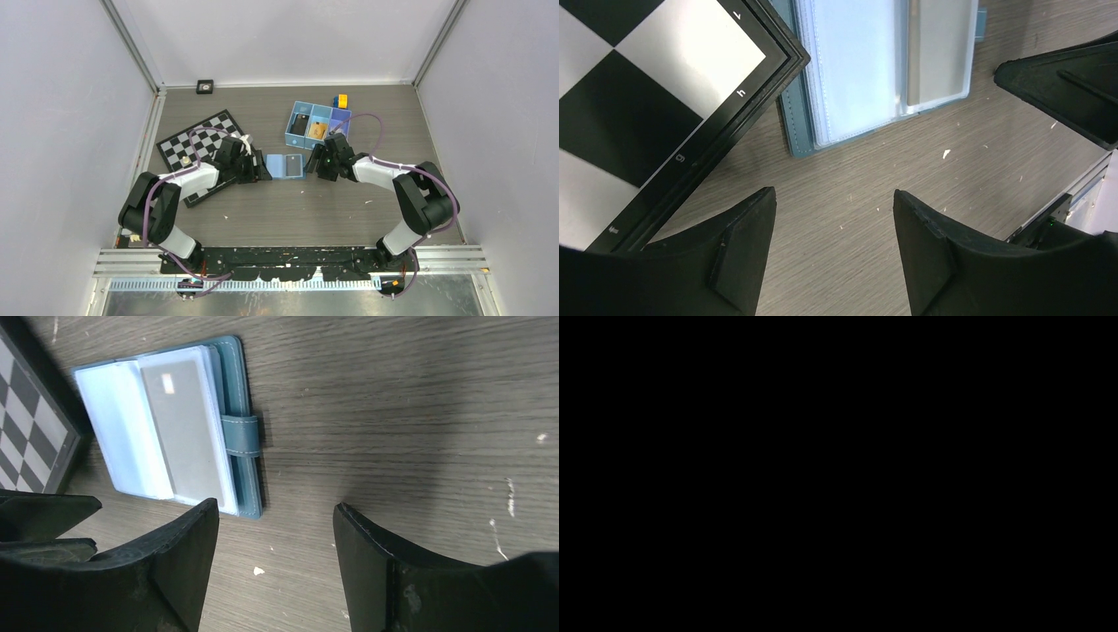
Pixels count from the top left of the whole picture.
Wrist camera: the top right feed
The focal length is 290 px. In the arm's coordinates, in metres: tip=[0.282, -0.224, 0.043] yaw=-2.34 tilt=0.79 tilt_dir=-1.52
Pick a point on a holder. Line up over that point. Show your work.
Holder: at (856, 72)
Going straight down, the gripper lands at: (804, 175)
Offset right in the image ≈ 0.026 m
Offset up in the image ≈ 0.060 m
Image right, in the arm's axes = (cos(yaw), sin(yaw)) = (cos(-2.34), sin(-2.34)) = (-0.696, -0.718)
Image up, in the arm's axes = (-sin(yaw), cos(yaw)) = (0.718, -0.696)
Move = offset right · image right + offset up · image up = 0.026 · (-0.696, -0.718) + 0.060 · (0.718, -0.696) = (0.025, -0.060) m
Goal = tip + move = (0.282, -0.224) + (0.025, -0.060) = (0.307, -0.284) m
Distance to move = √(0.025² + (-0.060)²) = 0.065 m
Lined up before the move (within 0.02 m)? 0.065 ≥ 0.02, so no
